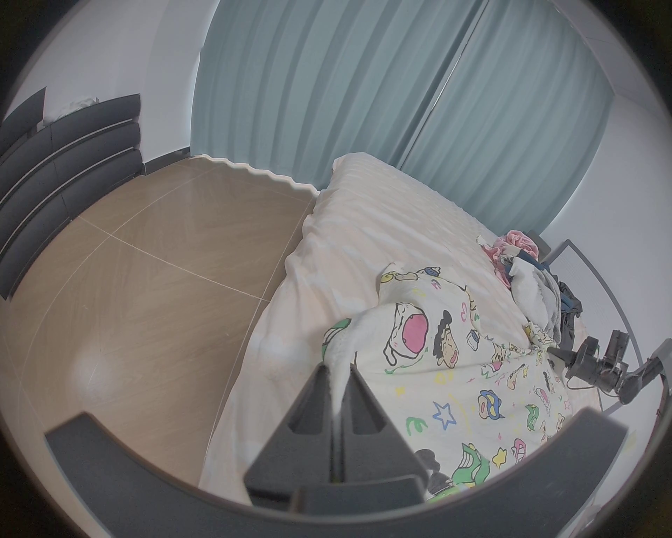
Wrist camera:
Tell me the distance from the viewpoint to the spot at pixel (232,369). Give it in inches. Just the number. 16
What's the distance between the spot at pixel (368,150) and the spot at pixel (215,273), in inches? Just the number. 46
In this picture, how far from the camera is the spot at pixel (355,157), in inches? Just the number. 30
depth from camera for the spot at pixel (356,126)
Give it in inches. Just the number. 39
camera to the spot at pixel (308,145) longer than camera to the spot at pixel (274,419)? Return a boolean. true
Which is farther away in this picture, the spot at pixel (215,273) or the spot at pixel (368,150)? spot at pixel (368,150)
